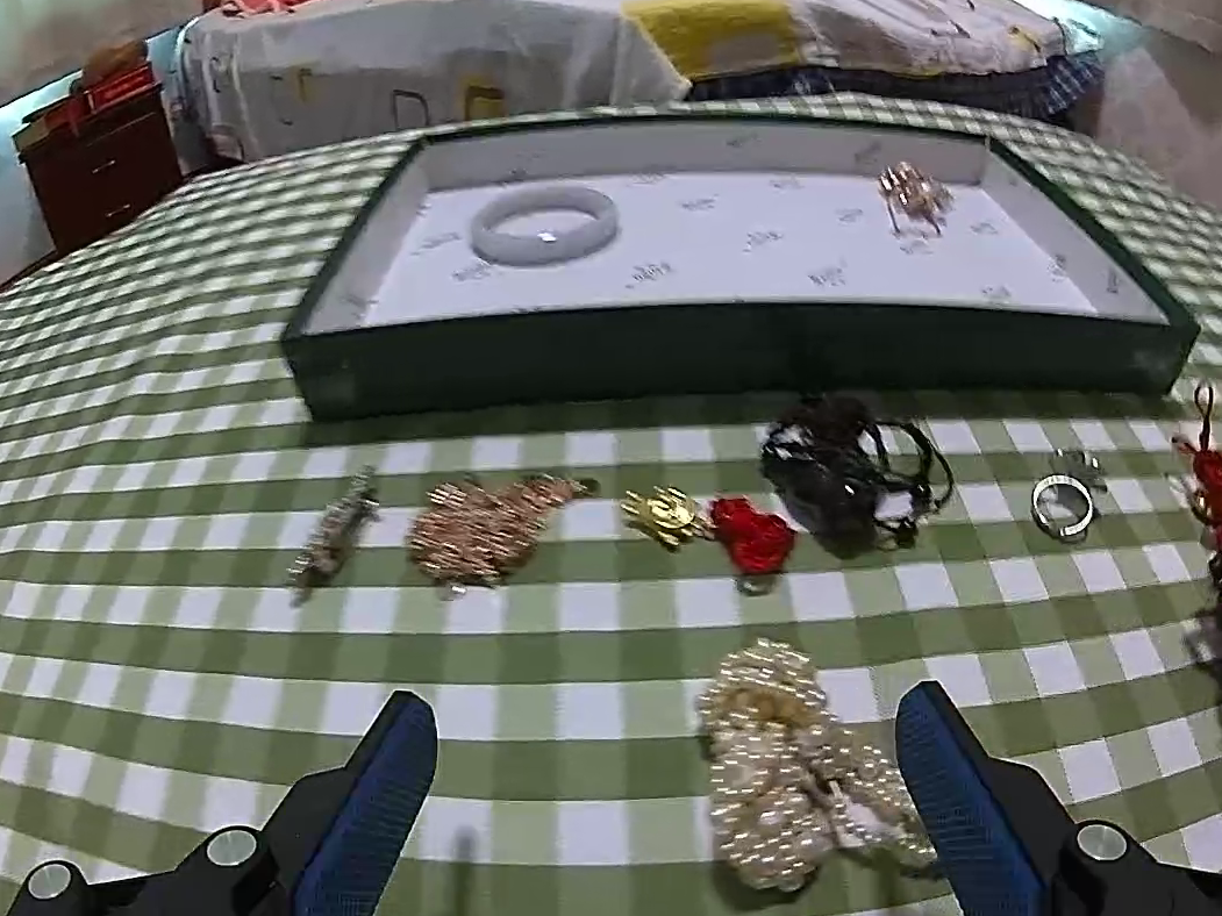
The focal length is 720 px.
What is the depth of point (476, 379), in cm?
21.8
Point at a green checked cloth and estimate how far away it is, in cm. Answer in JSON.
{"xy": [543, 667], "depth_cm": 16.4}
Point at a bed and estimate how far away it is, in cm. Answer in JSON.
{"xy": [613, 16], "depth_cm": 52.2}
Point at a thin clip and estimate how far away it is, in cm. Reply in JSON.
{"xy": [334, 534], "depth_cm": 18.5}
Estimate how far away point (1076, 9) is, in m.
1.20
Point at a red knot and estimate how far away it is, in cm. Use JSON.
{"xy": [752, 534], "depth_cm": 18.1}
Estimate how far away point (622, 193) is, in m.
0.35
